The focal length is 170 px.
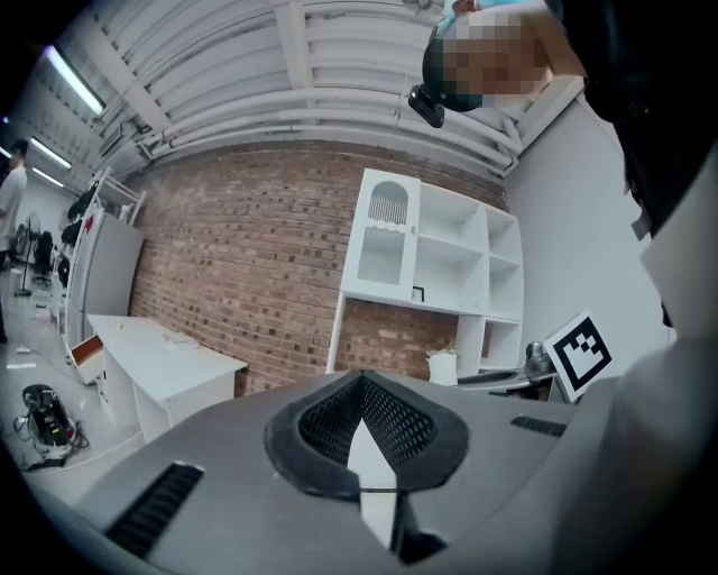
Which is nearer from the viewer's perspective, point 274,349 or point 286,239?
point 274,349

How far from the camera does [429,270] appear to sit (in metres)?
0.965

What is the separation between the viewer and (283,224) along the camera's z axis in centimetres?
104.1

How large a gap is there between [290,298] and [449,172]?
160.4 centimetres

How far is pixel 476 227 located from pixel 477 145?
759 millimetres

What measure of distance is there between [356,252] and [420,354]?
730 millimetres

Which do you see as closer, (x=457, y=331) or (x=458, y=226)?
(x=457, y=331)

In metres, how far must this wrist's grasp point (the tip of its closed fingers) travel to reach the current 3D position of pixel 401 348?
0.943

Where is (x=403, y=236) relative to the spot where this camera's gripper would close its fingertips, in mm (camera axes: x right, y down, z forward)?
(191, -272, 618)

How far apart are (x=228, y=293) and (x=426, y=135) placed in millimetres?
1869

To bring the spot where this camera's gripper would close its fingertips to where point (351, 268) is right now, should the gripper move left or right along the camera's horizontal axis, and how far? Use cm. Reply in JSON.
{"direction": "left", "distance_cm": 3.7}

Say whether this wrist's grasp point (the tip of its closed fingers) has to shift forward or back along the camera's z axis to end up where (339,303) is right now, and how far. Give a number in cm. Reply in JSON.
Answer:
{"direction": "forward", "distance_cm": 57.5}

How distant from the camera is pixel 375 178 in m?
0.769

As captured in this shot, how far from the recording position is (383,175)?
772mm

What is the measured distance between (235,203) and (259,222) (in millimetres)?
322

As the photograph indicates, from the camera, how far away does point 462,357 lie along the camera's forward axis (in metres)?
0.790

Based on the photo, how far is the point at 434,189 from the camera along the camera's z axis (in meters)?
0.805

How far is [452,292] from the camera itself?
0.952 metres

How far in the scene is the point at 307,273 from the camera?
1.000 metres

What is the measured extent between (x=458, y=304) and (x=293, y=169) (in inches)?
59.63

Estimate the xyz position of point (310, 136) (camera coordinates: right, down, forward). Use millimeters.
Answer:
(-423, -1298, 1162)

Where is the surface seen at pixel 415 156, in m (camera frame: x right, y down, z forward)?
(0.485, -1.099, 1.201)

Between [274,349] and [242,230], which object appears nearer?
[274,349]

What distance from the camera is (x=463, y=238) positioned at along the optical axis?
956 millimetres

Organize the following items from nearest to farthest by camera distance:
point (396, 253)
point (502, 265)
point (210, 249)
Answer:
point (396, 253)
point (502, 265)
point (210, 249)

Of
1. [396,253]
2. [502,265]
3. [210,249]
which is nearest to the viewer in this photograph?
[396,253]

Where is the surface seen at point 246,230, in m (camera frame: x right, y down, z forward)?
(-0.782, -0.379, 1.020)
